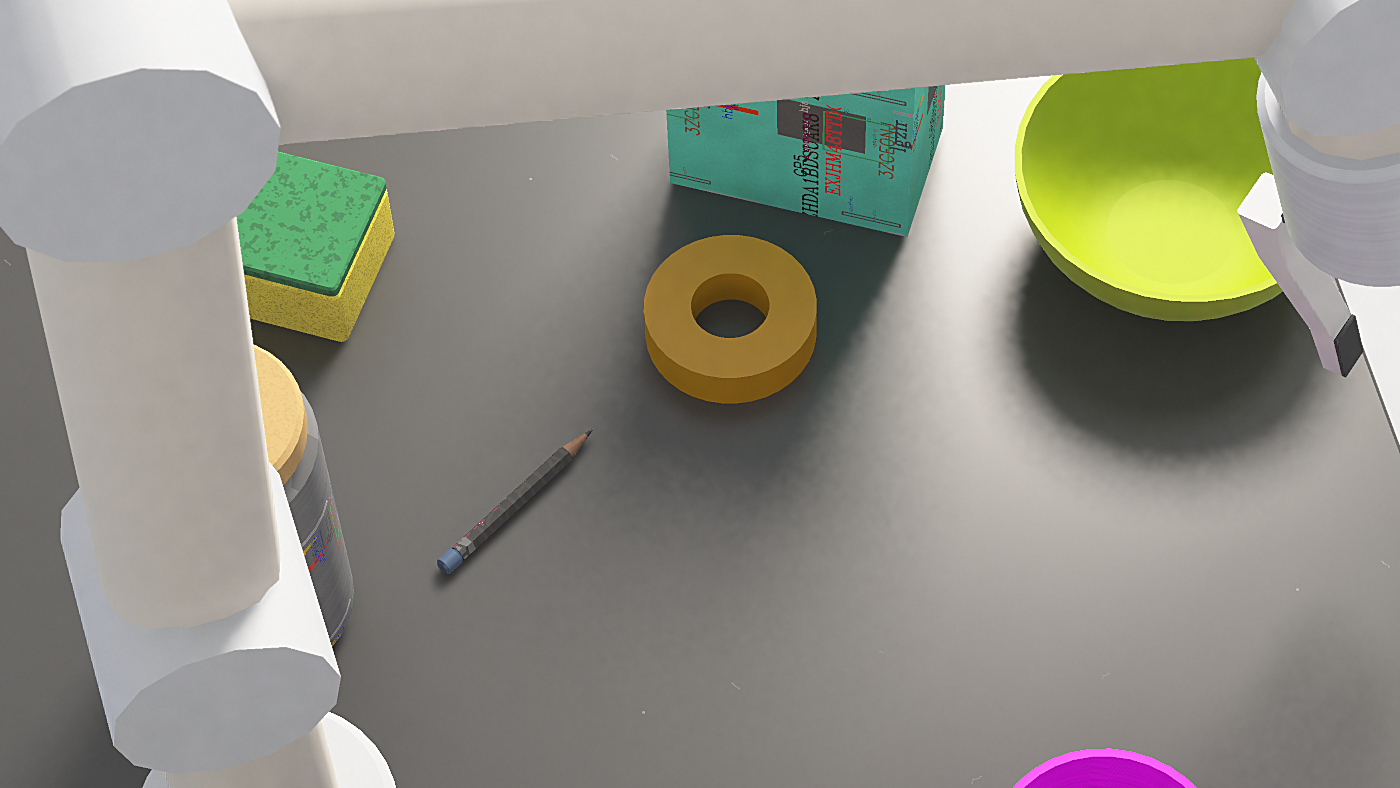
closest to cam between the surface at (307, 106) and the bowl near (1149, 185)?
the surface at (307, 106)
How far is the pencil near (510, 505) to the bowl near (1149, 185)? (Unit: m) Roughly is fine.
0.3 metres
As seen in the photo, which lies farther from the camera: the surface at (761, 639) or the surface at (238, 328)?
the surface at (761, 639)
Estimate depth: the surface at (1241, 232). (Unit: m) Roughly is fine.
1.4 metres
So how far away from us is the pencil near (510, 505) in this picture? (Unit: m) Roughly is fine.
1.3 metres
